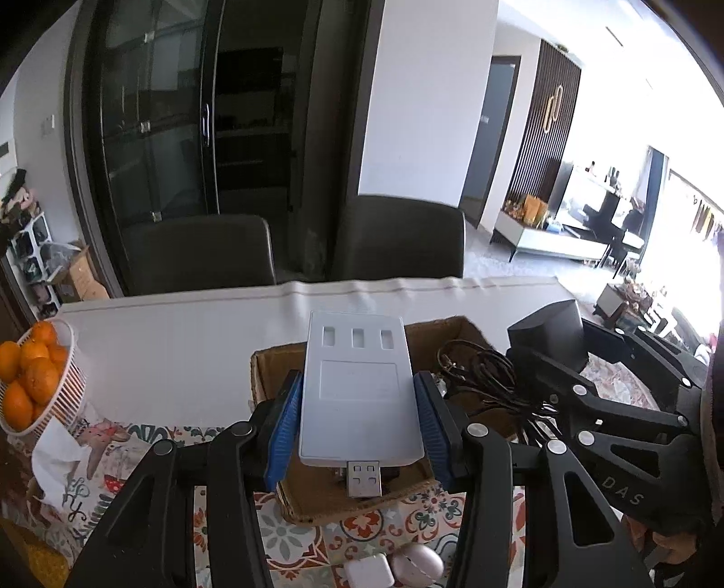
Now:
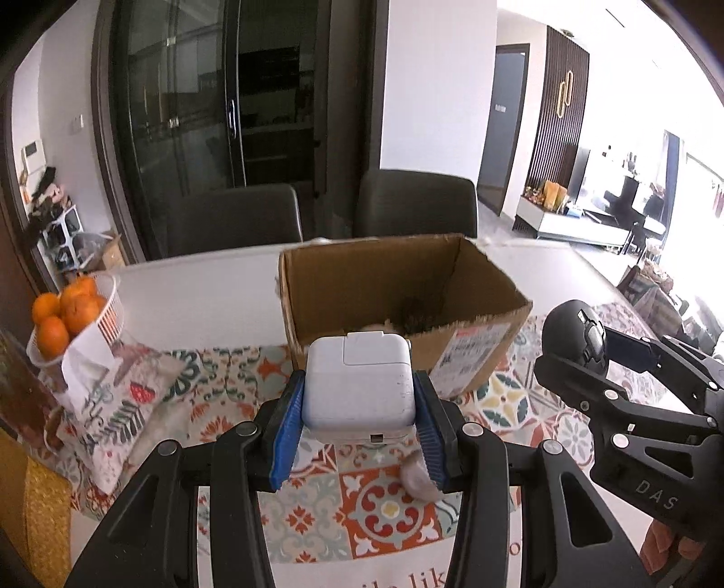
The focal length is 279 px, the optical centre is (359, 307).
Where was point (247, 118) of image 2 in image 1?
[223, 120]
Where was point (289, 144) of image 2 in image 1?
[266, 149]
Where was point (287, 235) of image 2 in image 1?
[259, 276]
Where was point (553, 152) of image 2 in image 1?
[537, 166]
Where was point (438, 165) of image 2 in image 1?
[421, 182]
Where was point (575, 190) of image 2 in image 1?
[556, 205]
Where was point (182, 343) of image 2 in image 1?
[150, 415]
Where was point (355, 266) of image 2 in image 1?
hidden
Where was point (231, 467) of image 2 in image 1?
on the gripper
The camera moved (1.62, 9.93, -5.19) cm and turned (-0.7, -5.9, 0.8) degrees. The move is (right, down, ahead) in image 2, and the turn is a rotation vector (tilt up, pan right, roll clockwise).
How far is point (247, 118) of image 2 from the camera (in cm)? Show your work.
Match in image 1: (223, 120)
Lens distortion: too large to triangulate
Estimated depth ≈ 240.9 cm
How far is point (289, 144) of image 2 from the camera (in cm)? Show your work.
Match in image 1: (266, 149)
Lens distortion: too large to triangulate
Estimated depth ≈ 265.6 cm
